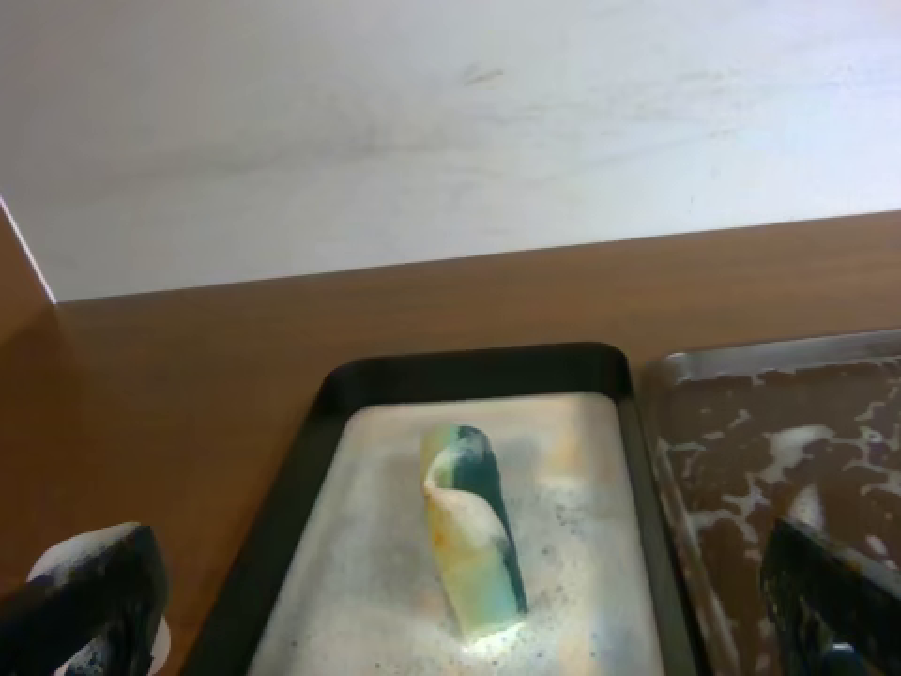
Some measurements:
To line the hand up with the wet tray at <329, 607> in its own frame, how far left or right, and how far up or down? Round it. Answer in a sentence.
The in-plane displacement from the gripper axis to the wet tray at <329, 607> amounts to 6 centimetres left and 17 centimetres down.
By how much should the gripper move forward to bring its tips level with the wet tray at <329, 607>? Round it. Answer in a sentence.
Along the gripper's pointing direction, the wet tray at <329, 607> lies ahead of the fingertips by 13 centimetres.
